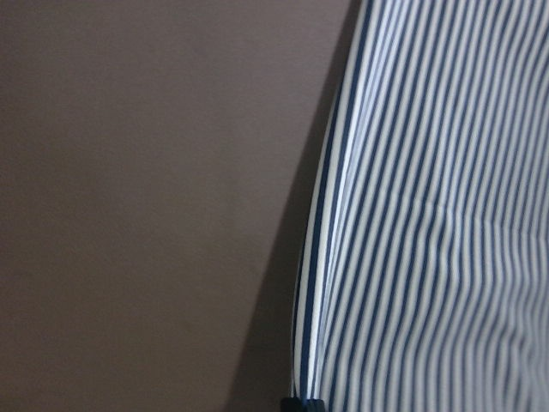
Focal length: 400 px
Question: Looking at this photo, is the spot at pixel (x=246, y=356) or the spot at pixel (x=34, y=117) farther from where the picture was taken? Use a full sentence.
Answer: In this photo, of the spot at pixel (x=246, y=356) and the spot at pixel (x=34, y=117), the more distant one is the spot at pixel (x=246, y=356).

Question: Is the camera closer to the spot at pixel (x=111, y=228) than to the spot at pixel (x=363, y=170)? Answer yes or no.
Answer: Yes.

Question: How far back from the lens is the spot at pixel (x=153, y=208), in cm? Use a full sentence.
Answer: In camera coordinates, the spot at pixel (x=153, y=208) has a depth of 15.9 centimeters.

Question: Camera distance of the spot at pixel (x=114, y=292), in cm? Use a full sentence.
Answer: The camera sees the spot at pixel (x=114, y=292) at a depth of 15.5 centimeters.

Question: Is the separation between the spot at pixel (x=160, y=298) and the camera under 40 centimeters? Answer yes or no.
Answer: Yes.

